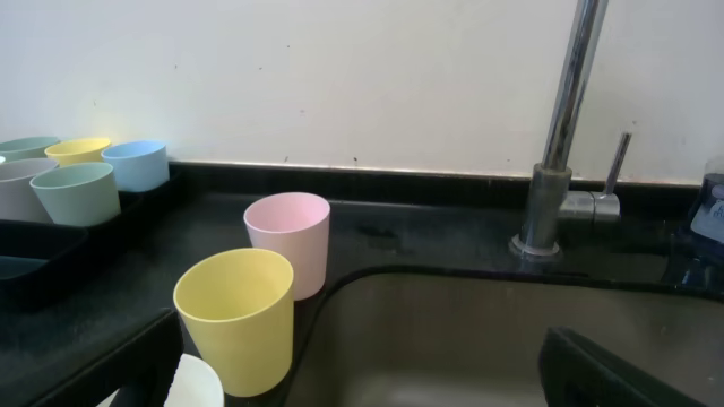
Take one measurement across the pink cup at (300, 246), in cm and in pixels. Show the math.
Actual size ≈ 6.4 cm
Endpoints: (253, 246), (327, 246)
Size in pixels = 327 - 253 = 74 px
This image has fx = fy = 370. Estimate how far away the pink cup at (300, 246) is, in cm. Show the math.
Depth = focal length × actual size / size in pixels = 370 × 6.4 / 74 = 32.0 cm
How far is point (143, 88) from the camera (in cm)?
52.1
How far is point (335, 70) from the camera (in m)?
0.469
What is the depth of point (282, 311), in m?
0.236
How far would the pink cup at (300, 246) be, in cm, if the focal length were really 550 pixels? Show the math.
Depth = focal length × actual size / size in pixels = 550 × 6.4 / 74 = 47.6 cm
